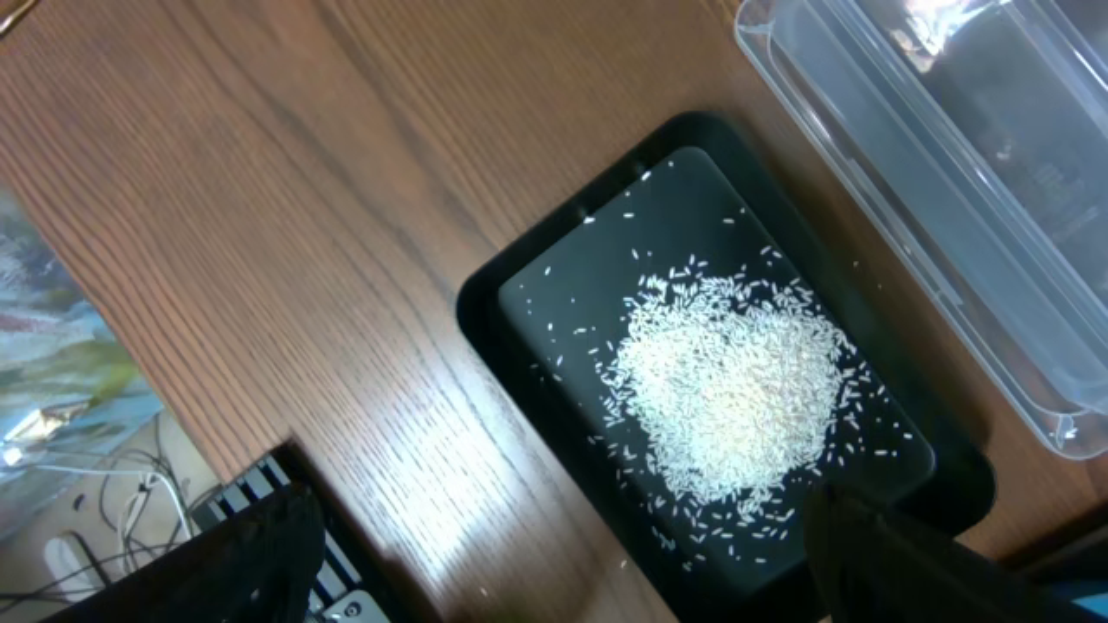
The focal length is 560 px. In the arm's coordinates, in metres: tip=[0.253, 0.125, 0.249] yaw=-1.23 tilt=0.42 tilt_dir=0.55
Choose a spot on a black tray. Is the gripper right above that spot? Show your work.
Black tray: at (686, 199)
Where the gripper would land: (595, 349)
Error right in the image ≈ 0.054 m
Error up in the image ≈ 0.092 m
Image right, in the arm's axes = (cos(yaw), sin(yaw)) = (cos(-1.23), sin(-1.23)) = (0.334, -0.942)
Image up, in the arm's axes = (-sin(yaw), cos(yaw)) = (0.942, 0.334)
Move = error right × image right + error up × image up = 0.054 × (0.334, -0.942) + 0.092 × (0.942, 0.334) = (0.105, -0.020) m
Target = tip + move = (0.253, 0.125) + (0.105, -0.020) = (0.358, 0.105) m
Distance to move = √(0.105² + (-0.020)²) = 0.107 m
Lined up (within 0.02 m)? 0.107 ≥ 0.02, so no
